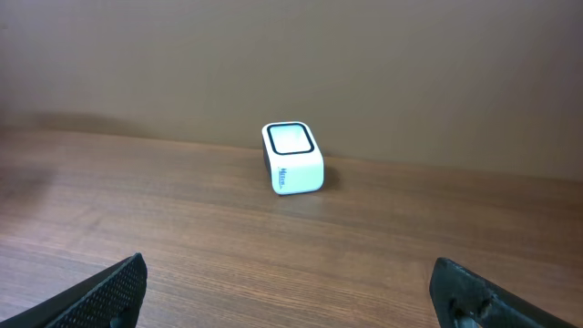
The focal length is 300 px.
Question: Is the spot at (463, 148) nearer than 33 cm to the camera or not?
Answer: No.

